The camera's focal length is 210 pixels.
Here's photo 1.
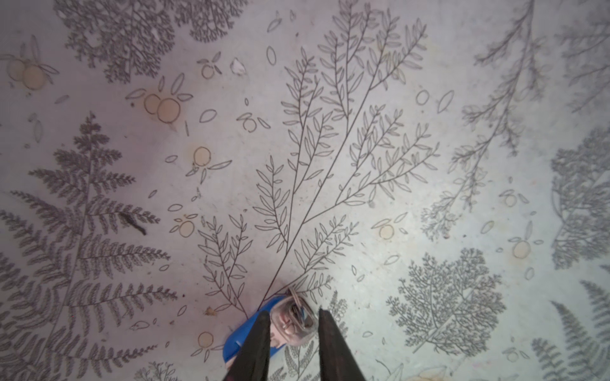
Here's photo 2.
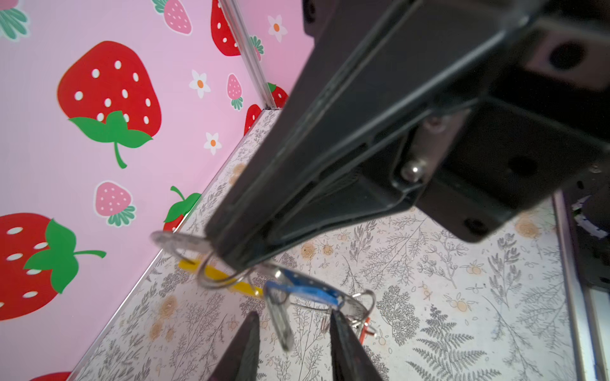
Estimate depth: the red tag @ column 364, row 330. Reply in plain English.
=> Estimated at 29.8 centimetres.
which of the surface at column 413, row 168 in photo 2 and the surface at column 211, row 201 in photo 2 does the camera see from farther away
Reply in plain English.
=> The more distant is the surface at column 211, row 201 in photo 2.
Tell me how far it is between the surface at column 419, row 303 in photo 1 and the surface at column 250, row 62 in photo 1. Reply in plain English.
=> ~14.1 centimetres
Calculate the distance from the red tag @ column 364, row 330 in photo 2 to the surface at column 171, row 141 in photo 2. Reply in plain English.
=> Somewhere around 56.9 centimetres.
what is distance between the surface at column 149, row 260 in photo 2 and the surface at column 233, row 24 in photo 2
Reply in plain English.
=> That's roughly 65.4 centimetres.
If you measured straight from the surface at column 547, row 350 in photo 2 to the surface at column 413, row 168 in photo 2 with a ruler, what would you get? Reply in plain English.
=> The distance is about 36.8 centimetres.
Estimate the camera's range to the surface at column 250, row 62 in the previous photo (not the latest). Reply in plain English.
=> Its depth is about 9.7 centimetres.
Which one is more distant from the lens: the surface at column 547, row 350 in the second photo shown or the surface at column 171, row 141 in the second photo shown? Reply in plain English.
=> The surface at column 171, row 141 in the second photo shown is farther.
